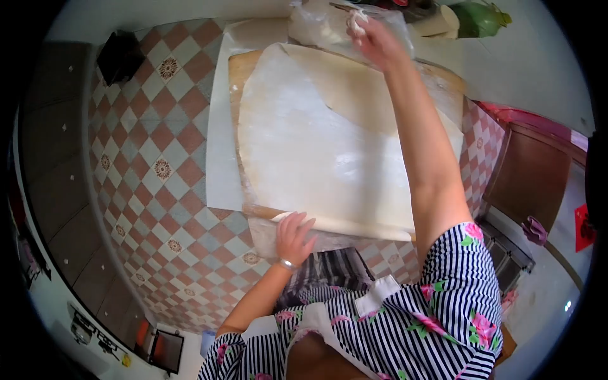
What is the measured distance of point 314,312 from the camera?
10.92 inches

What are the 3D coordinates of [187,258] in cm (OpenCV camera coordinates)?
(-91.4, 61.3, 122.3)

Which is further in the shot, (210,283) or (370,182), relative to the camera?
(210,283)

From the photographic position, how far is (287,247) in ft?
1.49

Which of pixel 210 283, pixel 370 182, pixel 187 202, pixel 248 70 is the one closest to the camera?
pixel 248 70

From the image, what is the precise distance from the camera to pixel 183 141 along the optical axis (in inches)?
36.52

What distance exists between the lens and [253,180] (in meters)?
0.49

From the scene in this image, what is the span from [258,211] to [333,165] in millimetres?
227

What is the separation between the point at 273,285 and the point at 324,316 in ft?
0.61

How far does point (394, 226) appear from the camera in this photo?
0.58 m

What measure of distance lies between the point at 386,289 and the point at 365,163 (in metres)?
0.35

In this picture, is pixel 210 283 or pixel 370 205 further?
pixel 210 283

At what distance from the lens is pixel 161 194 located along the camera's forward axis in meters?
1.01

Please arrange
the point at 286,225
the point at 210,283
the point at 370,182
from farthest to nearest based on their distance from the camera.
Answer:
the point at 210,283 > the point at 370,182 > the point at 286,225

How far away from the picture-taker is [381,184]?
21.09 inches

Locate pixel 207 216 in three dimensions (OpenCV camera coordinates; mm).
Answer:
(-608, 231, 1102)

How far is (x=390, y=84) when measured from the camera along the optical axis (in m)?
0.29

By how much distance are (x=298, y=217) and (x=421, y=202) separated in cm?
28.7

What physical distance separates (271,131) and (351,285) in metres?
0.49

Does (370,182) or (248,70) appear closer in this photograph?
(248,70)

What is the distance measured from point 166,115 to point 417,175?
1182 mm

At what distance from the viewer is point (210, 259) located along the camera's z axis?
1.24 m

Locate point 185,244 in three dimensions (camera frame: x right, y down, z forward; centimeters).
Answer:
(-86.9, 47.0, 116.5)
